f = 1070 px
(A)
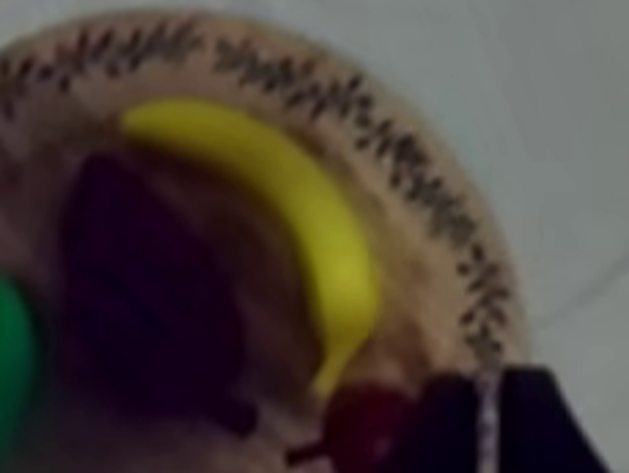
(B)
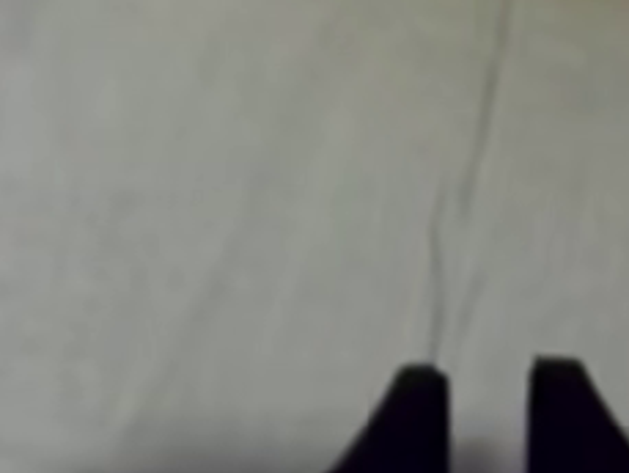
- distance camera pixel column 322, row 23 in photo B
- About 289 millimetres from the camera.
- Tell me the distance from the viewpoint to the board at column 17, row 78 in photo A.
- About 447 millimetres from the camera.
